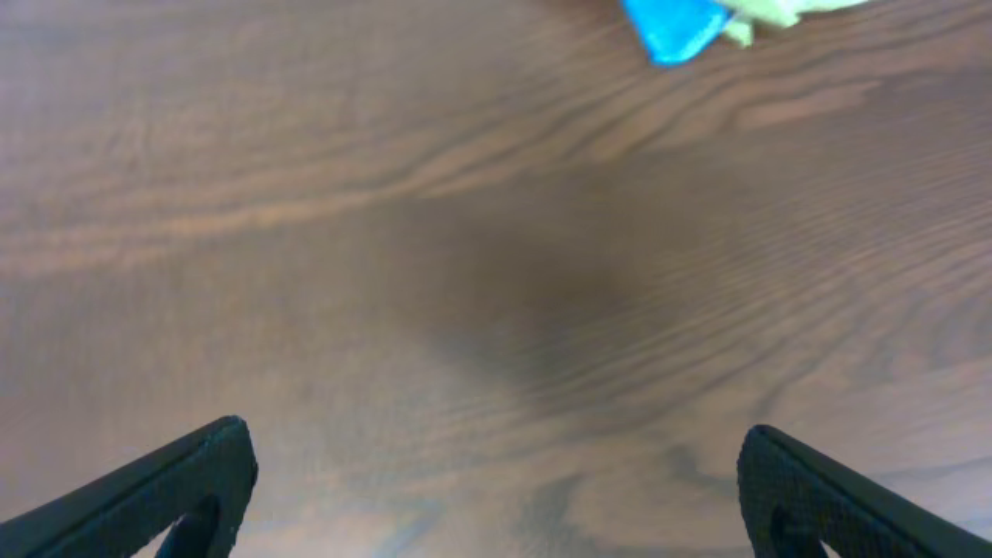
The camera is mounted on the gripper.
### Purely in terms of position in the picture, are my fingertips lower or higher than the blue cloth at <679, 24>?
The fingertips are lower in the picture.

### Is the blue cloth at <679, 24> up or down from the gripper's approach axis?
Shift up.

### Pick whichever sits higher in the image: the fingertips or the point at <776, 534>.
The fingertips are higher in the image.

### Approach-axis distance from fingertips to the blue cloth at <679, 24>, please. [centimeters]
The blue cloth at <679, 24> is 33 cm ahead.

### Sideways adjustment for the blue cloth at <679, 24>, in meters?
Probably 0.13 m right.

